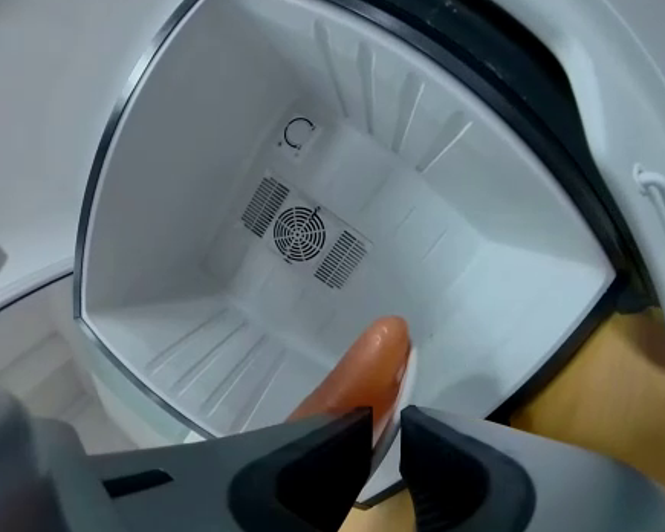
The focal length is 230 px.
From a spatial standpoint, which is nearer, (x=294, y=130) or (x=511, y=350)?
(x=511, y=350)

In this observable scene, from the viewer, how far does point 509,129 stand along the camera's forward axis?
10.7 centimetres

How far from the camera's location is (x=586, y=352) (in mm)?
122

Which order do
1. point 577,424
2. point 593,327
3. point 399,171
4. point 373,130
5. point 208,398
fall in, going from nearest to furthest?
point 577,424 < point 593,327 < point 208,398 < point 373,130 < point 399,171

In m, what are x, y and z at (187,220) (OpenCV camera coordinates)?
(-0.210, -0.067, 0.323)

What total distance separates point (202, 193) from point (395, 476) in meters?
0.436

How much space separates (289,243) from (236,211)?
0.357 feet

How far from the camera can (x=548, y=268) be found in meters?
0.171

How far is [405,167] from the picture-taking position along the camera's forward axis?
1.016ft

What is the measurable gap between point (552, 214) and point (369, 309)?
11.59 inches

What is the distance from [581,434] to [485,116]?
25.3cm

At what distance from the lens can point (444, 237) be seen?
32.6 centimetres

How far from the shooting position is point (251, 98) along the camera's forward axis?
0.871ft

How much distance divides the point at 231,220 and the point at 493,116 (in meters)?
0.385

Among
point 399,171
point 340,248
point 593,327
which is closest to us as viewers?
point 593,327

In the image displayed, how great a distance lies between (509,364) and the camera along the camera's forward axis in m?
0.155

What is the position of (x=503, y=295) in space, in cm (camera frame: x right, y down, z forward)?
(19.4, 3.1, 21.5)

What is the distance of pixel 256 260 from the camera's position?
15.55 inches

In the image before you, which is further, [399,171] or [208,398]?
[399,171]

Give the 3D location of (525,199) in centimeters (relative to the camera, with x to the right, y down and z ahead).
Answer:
(15.1, -6.0, 14.3)

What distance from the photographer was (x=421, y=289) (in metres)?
0.350

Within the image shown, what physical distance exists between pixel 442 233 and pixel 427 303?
11.8 centimetres

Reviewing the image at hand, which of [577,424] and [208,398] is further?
[208,398]
